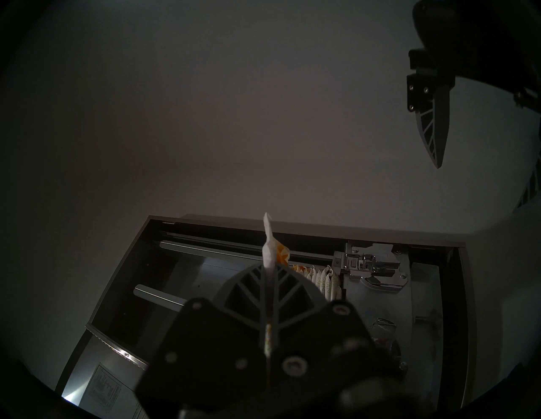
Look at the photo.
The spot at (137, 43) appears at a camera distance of 44cm.
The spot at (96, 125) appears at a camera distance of 66cm.
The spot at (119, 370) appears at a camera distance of 28cm.
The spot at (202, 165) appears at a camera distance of 68cm.
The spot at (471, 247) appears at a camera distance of 32cm.
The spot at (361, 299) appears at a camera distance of 29cm.
